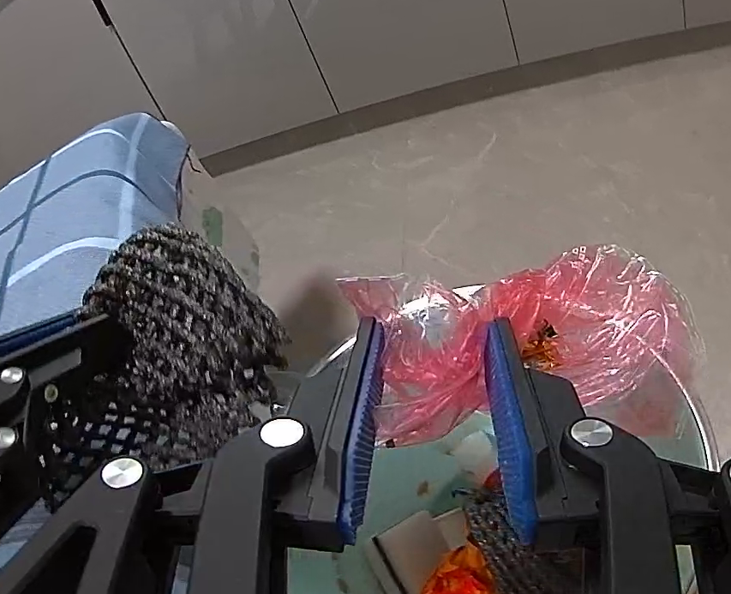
### How far into the scene is the surface at (x=677, y=193), counting from the camera? Give it in cm.
75.2 centimeters

### Check: the surface at (x=221, y=177) nearer than 170 centimeters to camera? Reply YES or NO.
YES

### When you look at this picture and think about how far things are from the camera, which would you say is nearer, the surface at (x=228, y=121) or the surface at (x=503, y=174)?
The surface at (x=503, y=174)

### Which one is deeper in the image, the surface at (x=470, y=32) or the surface at (x=19, y=103)?
The surface at (x=19, y=103)

### what depth is the surface at (x=43, y=143) at
Give it in cm.
126.9 centimeters

### How much distance lies between the surface at (x=221, y=177) and the surface at (x=43, y=143), point to point? Give it in cm.
56.9 centimeters

### I want to know how far the surface at (x=503, y=174) is from the surface at (x=19, y=103). Give it in cm.
128.4 centimeters

